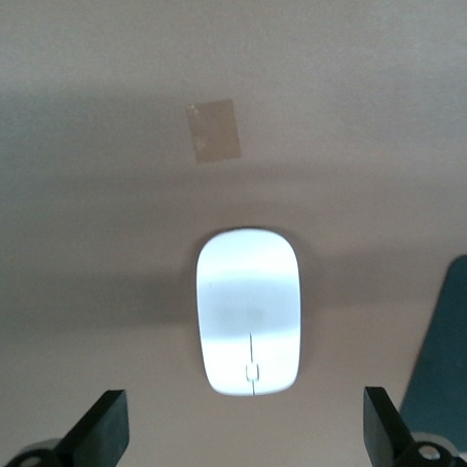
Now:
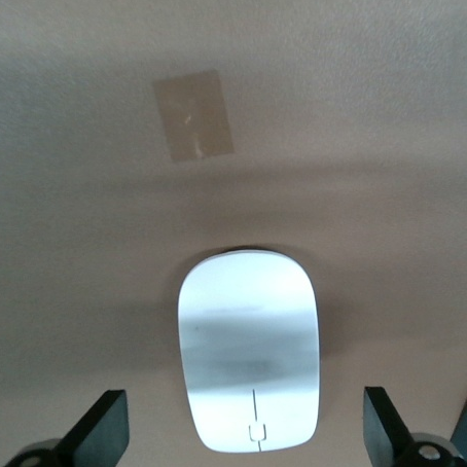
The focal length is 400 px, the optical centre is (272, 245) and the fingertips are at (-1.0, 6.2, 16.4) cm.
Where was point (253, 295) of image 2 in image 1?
[253, 263]
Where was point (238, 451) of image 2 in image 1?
[236, 393]
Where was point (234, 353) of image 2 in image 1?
[237, 306]
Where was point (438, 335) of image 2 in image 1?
[393, 302]
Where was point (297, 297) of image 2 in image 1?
[285, 267]
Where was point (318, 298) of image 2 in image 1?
[300, 268]
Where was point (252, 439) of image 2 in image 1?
[248, 378]
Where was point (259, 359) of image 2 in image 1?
[255, 308]
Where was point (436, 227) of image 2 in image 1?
[388, 217]
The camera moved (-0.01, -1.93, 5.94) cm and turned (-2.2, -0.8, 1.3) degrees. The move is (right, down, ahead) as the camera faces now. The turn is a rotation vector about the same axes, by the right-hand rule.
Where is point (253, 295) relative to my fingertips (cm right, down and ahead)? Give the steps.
Same point in image 1: (253, 263)
Lens distortion: small
With the camera's turn undone = (253, 263) rotated by (2.2, 0.8, -1.3) degrees = (259, 248)
Shift in y = 248 - 295 = -47 px
Pixels from centre = 248 - 245 = 3 px
Depth = (focal length × move down - pixels from centre × move ahead) / shift = (400 × (-1.93) - 3 × 5.94) / (-47) = (-772 - 17.82) / (-47) = -789.82 / (-47) = 16.8 cm
Right of the camera = (x - centre x) × depth / focal length = (253 - 272) × 16.8 / 400 = -0.8 cm
Down from the camera = (y - centre y) × depth / focal length = (295 - 245) × 16.8 / 400 = 2.1 cm
Offset = (right, down, depth) - fingertips = (-0.8, 2.1, 16.8) - (-1.0, 6.2, 16.4) = (0.2, -4.1, 0.4) cm
Between the fingers? no
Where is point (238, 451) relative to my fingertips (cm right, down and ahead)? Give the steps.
Same point in image 1: (236, 393)
Lens distortion: small
With the camera's turn undone = (236, 393) rotated by (2.2, 0.8, -1.3) degrees = (245, 376)
Shift in y = 376 - 451 = -75 px
Pixels from centre = 376 - 245 = 131 px
Depth = (focal length × move down - pixels from centre × move ahead) / shift = (400 × (-1.93) - 131 × 5.94) / (-75) = (-772 - 778.14) / (-75) = -1550.14 / (-75) = 20.7 cm
Right of the camera = (x - centre x) × depth / focal length = (238 - 272) × 20.7 / 400 = -1.8 cm
Down from the camera = (y - centre y) × depth / focal length = (451 - 245) × 20.7 / 400 = 10.7 cm
Offset = (right, down, depth) - fingertips = (-1.8, 10.7, 20.7) - (-1.0, 6.2, 16.4) = (-0.8, 4.5, 4.3) cm
Between the fingers? no
